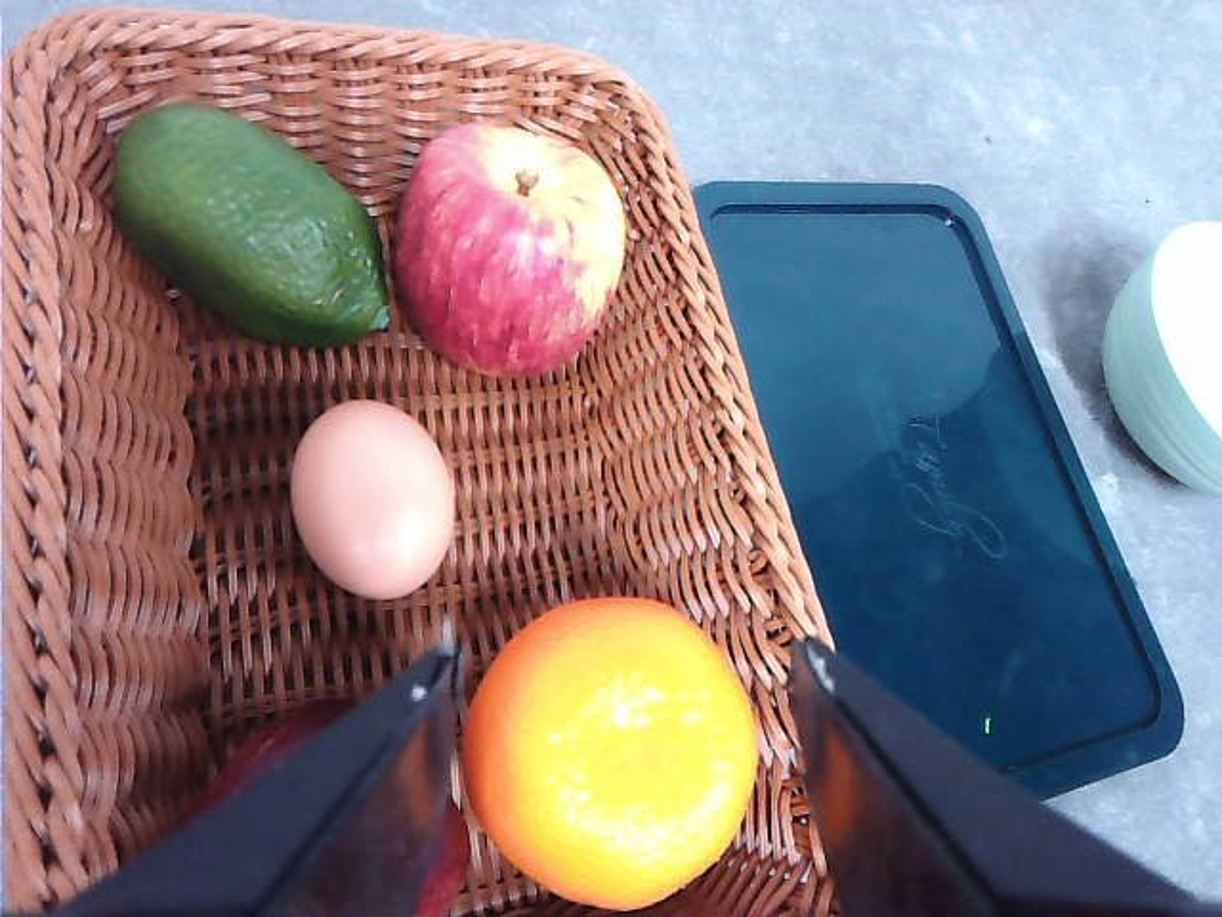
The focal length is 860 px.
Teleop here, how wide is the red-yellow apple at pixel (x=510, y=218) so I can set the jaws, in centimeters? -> ~6.7 centimeters.
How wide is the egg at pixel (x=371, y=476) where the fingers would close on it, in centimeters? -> ~4.3 centimeters.
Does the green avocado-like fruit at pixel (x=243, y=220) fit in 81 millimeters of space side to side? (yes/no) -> Yes.
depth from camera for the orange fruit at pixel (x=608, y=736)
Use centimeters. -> ~21.2 centimeters.
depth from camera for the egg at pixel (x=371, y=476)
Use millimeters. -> ~239 millimeters.
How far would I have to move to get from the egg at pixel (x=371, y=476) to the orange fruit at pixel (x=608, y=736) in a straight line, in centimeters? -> ~9.5 centimeters.
